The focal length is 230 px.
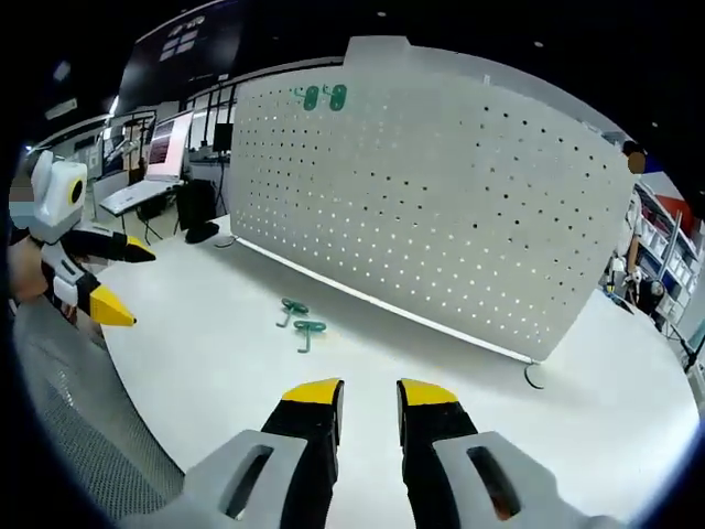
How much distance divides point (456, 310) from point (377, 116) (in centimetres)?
30.6

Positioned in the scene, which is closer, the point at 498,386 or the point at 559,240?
the point at 559,240

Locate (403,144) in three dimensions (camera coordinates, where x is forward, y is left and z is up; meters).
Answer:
(0.272, -0.049, 0.165)

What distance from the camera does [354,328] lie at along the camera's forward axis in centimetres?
33.4

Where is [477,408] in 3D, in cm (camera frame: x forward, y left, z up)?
(23.6, -14.2, -17.7)

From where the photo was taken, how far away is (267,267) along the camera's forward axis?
43.0cm

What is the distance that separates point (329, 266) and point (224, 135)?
2.759 m

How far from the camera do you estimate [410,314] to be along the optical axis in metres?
0.383

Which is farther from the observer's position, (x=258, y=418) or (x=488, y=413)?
(x=488, y=413)

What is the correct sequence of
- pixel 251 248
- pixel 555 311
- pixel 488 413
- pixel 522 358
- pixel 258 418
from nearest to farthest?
pixel 258 418 → pixel 488 413 → pixel 555 311 → pixel 522 358 → pixel 251 248

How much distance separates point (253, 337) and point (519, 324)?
38.8cm

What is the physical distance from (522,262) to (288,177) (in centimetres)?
39.3

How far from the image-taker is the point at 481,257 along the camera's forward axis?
28.8 cm

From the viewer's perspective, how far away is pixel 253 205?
16.96 inches

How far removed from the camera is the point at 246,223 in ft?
1.514

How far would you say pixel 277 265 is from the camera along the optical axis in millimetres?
442

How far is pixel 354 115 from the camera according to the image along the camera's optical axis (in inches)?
10.96

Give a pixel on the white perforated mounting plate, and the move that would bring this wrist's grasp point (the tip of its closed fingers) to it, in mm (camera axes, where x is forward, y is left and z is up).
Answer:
(441, 209), offset (161, -87, 135)
